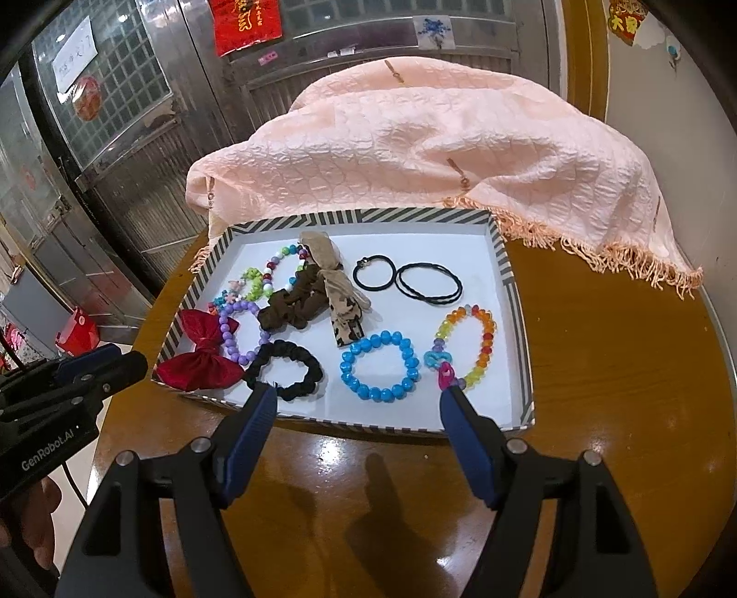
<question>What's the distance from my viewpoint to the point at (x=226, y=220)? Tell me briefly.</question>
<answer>35.2cm or so.</answer>
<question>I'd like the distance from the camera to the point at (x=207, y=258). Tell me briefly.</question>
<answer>31.0cm from the camera.</answer>
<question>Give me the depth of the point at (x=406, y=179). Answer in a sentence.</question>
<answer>I'd say 33.3cm.</answer>
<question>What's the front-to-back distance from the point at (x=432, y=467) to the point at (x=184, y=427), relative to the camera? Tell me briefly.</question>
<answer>Something like 5.2cm.</answer>
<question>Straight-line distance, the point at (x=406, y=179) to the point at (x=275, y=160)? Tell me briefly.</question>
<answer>About 17.7cm apart.</answer>
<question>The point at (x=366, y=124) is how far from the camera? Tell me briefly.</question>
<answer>Roughly 30.8cm.</answer>
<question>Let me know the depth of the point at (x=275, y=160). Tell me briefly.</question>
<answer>33.1cm from the camera.</answer>
